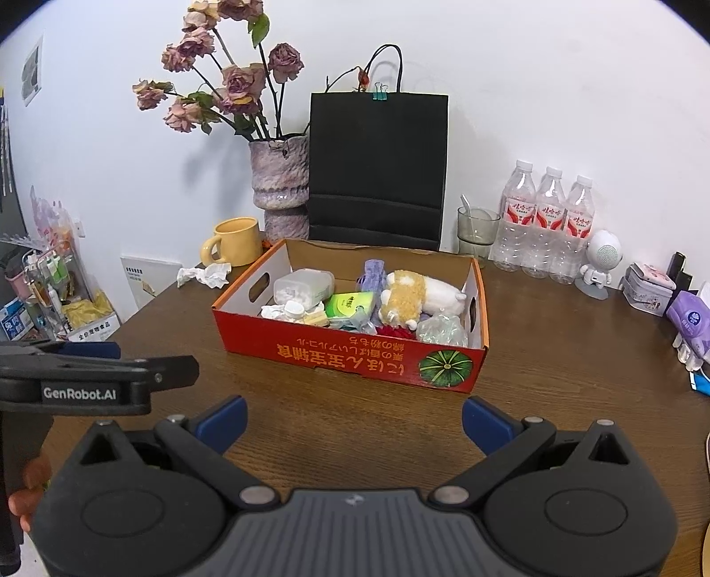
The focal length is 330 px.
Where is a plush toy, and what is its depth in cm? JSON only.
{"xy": [403, 297], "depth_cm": 43.0}
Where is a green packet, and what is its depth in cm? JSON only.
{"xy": [341, 305], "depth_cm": 46.2}
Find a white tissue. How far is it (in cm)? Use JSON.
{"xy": [215, 273], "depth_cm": 58.4}
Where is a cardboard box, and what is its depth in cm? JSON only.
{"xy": [408, 361], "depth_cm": 35.6}
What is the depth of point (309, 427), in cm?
33.4
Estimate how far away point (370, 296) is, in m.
0.458
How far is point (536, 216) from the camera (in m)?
0.538
